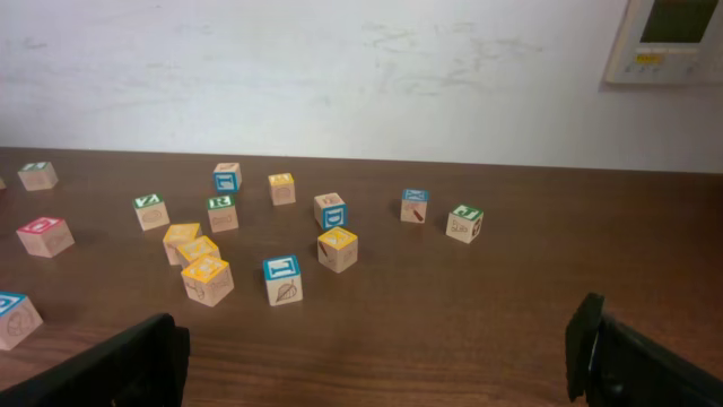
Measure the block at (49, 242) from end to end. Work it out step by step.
Real size ~ 4.2 cm
Edge pixels: (37, 220), (56, 255)
Apparent size = sqrt((56 - 37)**2 + (255 - 220)**2) = 40 px
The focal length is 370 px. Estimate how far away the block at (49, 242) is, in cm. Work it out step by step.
Distance from the camera = focal length * real size / apparent size = 370 * 4.2 / 40 = 38.9 cm
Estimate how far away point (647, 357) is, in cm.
6.8
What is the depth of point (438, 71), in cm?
55.0
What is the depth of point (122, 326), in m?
0.31
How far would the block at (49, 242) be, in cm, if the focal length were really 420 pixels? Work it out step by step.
Distance from the camera = focal length * real size / apparent size = 420 * 4.2 / 40 = 44.1 cm
